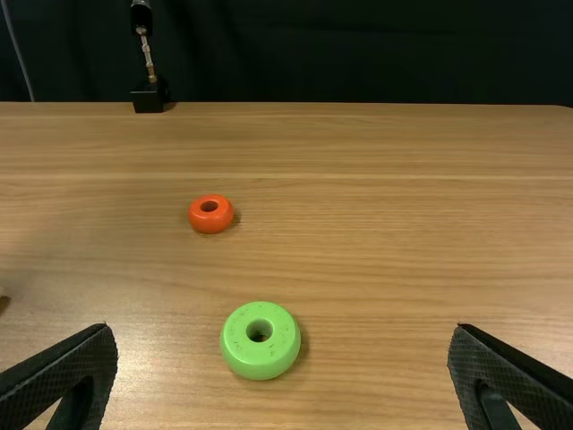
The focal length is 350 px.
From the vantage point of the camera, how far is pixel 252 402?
0.693ft

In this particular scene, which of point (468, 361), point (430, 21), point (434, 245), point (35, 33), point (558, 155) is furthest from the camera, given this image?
point (35, 33)

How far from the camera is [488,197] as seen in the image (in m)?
0.38

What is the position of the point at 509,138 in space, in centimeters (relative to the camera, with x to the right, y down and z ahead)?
(32.2, -11.0, 48.4)

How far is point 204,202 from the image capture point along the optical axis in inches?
13.30

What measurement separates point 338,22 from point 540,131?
368mm

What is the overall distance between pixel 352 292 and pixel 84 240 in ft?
0.82

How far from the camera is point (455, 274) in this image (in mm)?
290

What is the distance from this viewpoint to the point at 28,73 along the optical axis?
63.4 centimetres

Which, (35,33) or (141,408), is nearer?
(141,408)

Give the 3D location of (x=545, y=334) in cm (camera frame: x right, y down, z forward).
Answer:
(18.9, 8.4, 24.5)

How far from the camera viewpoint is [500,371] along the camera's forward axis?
0.236 feet

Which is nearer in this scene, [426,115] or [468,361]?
[468,361]

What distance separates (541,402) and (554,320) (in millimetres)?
253

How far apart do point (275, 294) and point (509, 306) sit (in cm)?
18.1

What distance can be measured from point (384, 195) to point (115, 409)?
306 mm

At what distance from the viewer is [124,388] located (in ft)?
0.72

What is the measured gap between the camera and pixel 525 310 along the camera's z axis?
26.1 centimetres

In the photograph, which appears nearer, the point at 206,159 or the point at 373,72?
the point at 206,159

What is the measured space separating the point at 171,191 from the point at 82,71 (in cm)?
46.9

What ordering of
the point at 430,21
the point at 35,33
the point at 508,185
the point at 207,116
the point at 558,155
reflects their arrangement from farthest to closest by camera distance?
the point at 35,33
the point at 430,21
the point at 207,116
the point at 558,155
the point at 508,185

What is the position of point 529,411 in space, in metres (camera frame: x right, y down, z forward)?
(0.046, 0.036, 0.064)

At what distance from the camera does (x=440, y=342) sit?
9.51 inches
